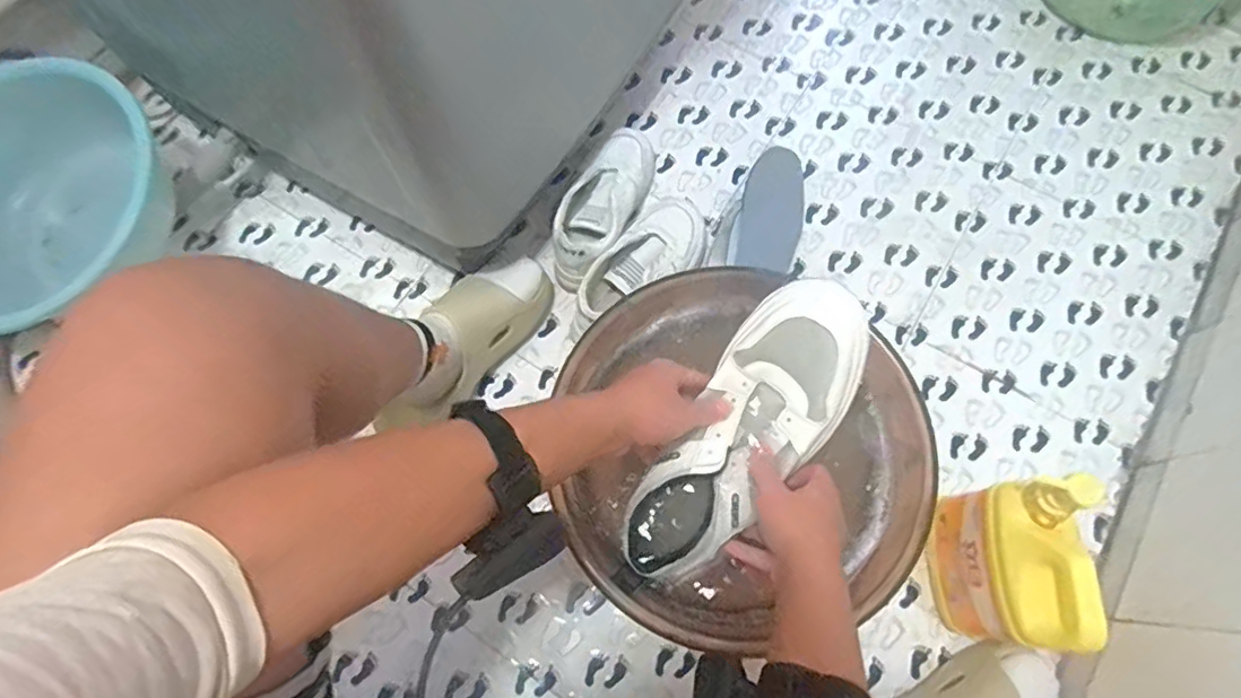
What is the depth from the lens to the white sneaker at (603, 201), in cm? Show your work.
Edge pixels: (649, 143), (553, 268)
Actual span across the view ≈ 21.4 cm
Span in the image = sqrt((649 - 553)^2 + (268 - 143)^2) = 158 px
Focal length ≈ 640 px
Depth = focal length * actual span / span in the image = 640 * 21.4 / 158 = 86.7 cm
